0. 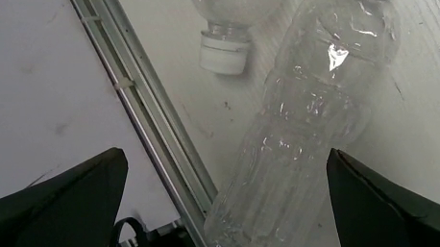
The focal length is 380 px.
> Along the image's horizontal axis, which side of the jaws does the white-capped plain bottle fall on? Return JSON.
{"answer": "right"}
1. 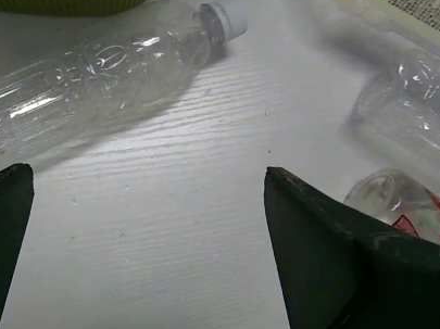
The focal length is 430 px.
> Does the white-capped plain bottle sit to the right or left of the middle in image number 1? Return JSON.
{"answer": "left"}
